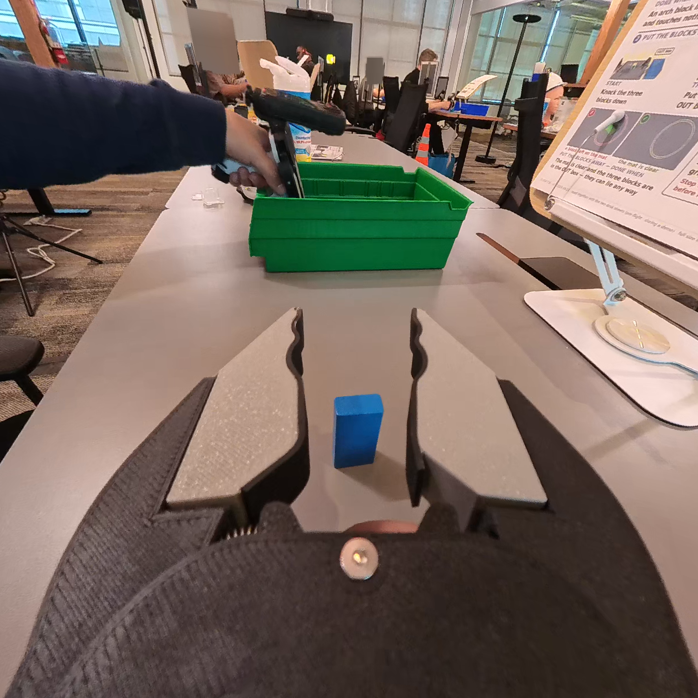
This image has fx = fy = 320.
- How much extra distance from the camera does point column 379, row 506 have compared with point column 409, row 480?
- Approximately 3.1 cm.
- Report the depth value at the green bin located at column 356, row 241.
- Approximately 42.2 cm.
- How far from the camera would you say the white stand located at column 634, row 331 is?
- Approximately 36.1 cm.
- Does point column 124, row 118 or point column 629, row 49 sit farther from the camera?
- Point column 124, row 118.
